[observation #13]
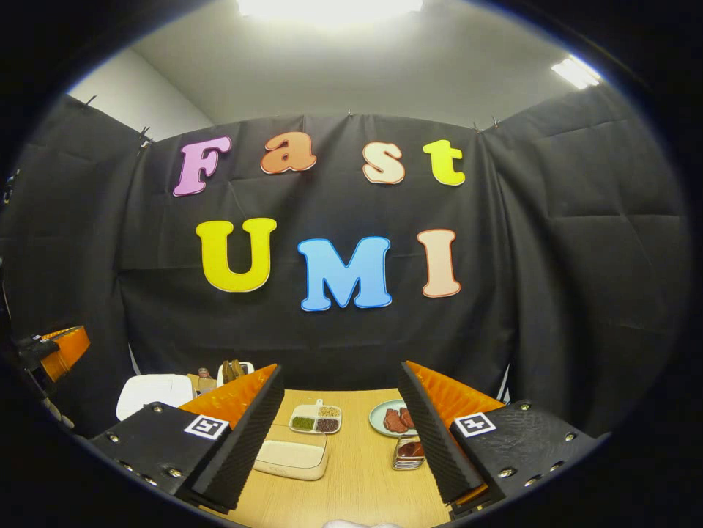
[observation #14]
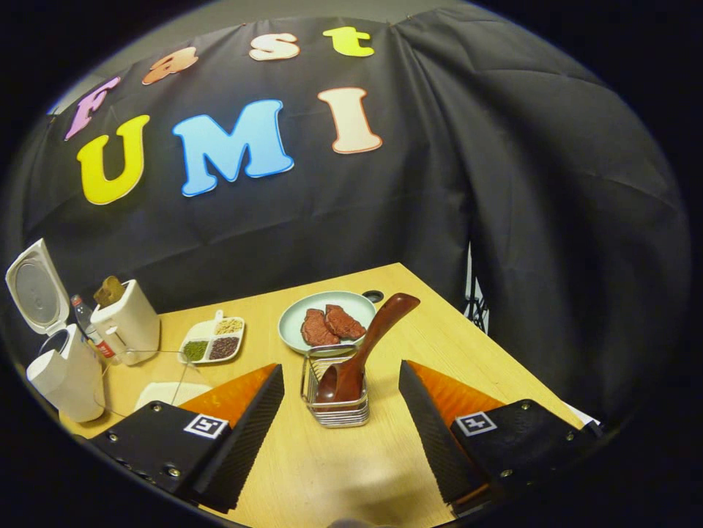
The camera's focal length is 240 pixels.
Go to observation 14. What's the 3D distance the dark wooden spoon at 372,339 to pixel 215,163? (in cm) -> The distance from the dark wooden spoon at 372,339 to pixel 215,163 is 66.9 cm.
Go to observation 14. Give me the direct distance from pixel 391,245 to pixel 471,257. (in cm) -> Pixel 391,245 and pixel 471,257 sit about 31.9 cm from each other.
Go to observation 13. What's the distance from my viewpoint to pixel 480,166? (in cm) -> The estimated depth of pixel 480,166 from the camera is 97.5 cm.
